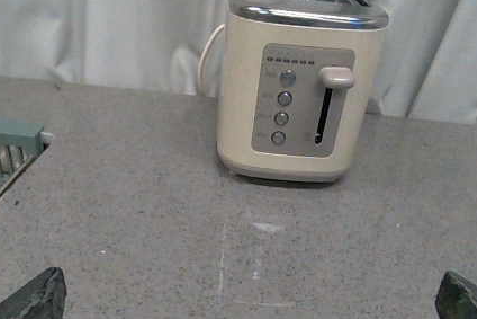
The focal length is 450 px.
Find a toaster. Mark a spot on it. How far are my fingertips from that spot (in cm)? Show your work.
Where the fingertips would meet: pixel (251, 283), depth: about 10.2 cm
Toaster: pixel (304, 37), depth: about 40.1 cm
Ahead = object depth - fingertip depth = 40.1 - 10.2 = 29.9 cm
Right of the fingertips: about 7.8 cm
Down from the fingertips: about -16.5 cm
Distance = sqrt(ahead^2 + right^2 + down^2) = sqrt(29.9^2 + 7.8^2 + (-16.5)^2) = 35.0 cm
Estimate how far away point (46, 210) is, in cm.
44.5
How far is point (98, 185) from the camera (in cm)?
48.8
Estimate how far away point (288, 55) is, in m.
0.41
